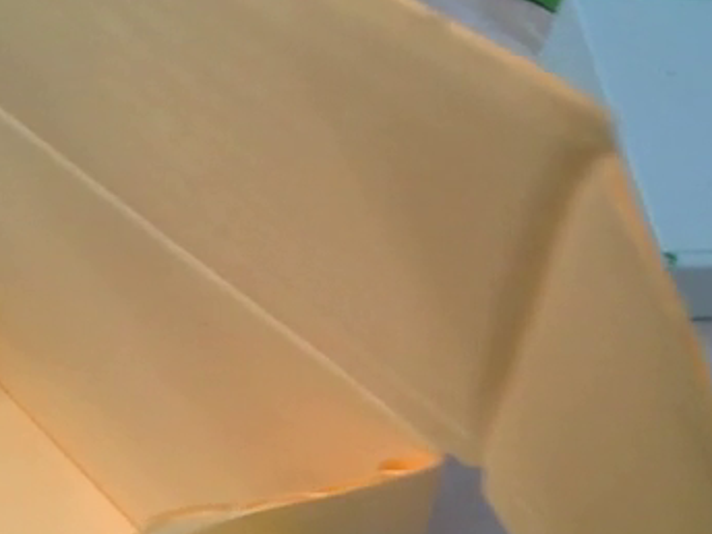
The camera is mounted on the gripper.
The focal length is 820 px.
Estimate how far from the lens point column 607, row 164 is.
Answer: Its depth is about 4 centimetres.
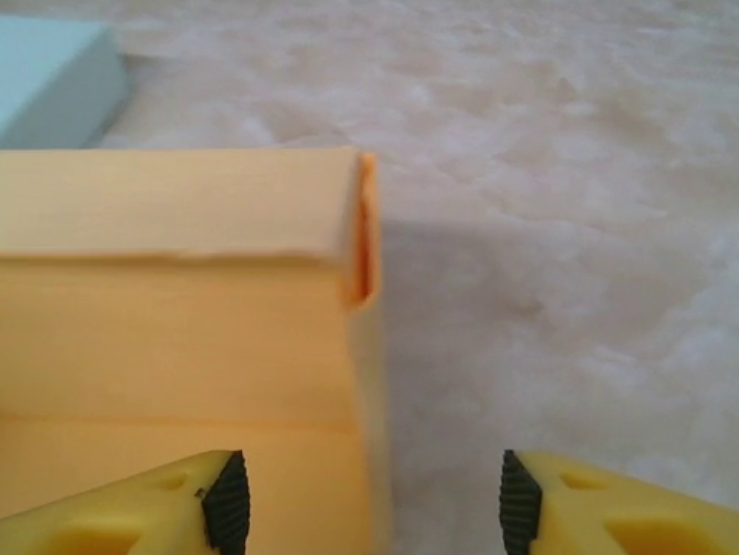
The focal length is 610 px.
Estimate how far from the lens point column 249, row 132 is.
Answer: Its depth is about 29 centimetres.
